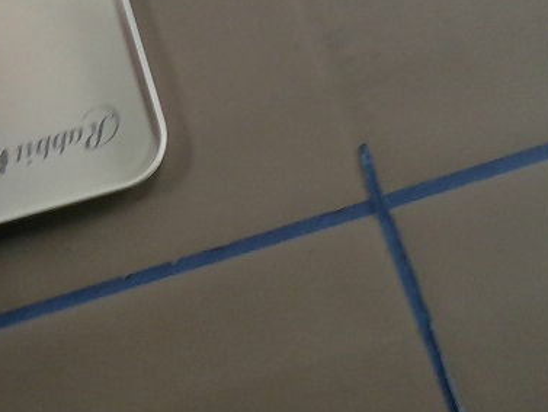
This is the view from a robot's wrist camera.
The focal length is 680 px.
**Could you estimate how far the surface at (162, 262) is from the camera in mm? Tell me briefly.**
About 422 millimeters from the camera.

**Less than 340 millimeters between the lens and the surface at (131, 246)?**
no

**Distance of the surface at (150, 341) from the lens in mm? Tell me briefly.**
Roughly 412 millimeters.

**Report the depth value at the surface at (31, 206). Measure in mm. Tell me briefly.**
About 430 millimeters from the camera.

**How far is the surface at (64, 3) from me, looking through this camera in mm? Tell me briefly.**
Somewhere near 457 millimeters.

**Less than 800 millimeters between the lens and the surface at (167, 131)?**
yes

